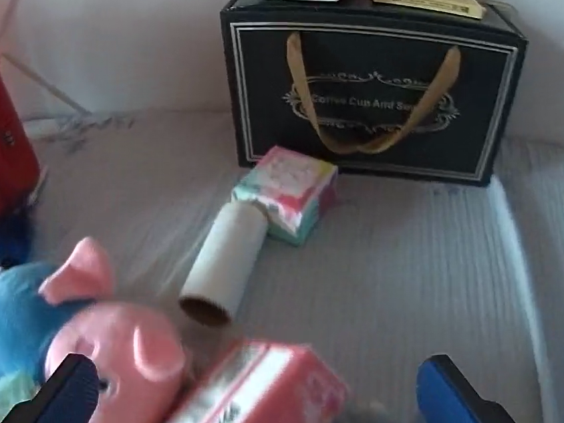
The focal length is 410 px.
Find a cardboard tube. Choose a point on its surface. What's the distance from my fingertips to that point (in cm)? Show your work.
Where the fingertips would meet: pixel (261, 354), depth: about 12.9 cm
Cardboard tube: pixel (222, 262), depth: about 31.6 cm
Ahead = object depth - fingertip depth = 31.6 - 12.9 = 18.7 cm
Right of the fingertips: about -2.8 cm
Down from the fingertips: about -2.0 cm
Straight-line distance = sqrt(ahead^2 + right^2 + down^2) = sqrt(18.7^2 + (-2.8)^2 + (-2.0)^2) = 19.0 cm
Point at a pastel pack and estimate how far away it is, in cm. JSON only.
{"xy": [289, 192], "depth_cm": 34.7}
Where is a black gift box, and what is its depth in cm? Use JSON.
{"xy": [372, 85], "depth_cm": 33.8}
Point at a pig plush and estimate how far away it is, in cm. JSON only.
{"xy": [119, 353], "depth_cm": 22.6}
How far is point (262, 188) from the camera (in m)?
0.354
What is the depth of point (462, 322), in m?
0.299
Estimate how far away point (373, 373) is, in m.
0.281
